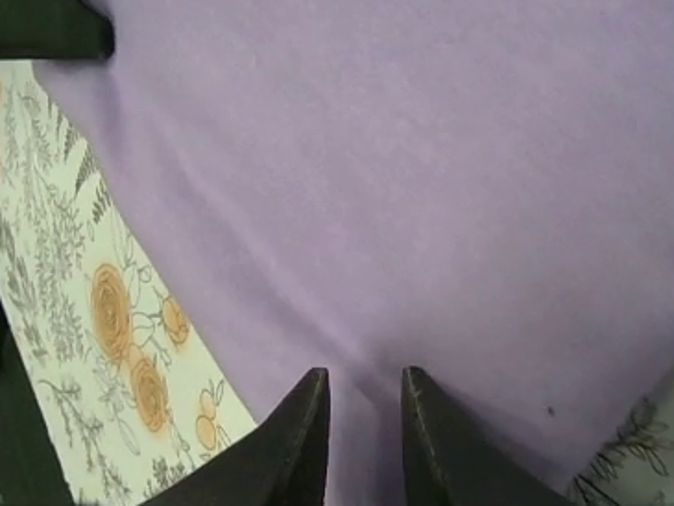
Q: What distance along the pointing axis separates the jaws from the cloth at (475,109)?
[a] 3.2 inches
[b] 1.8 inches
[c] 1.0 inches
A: c
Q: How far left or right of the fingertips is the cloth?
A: 0.8 inches right
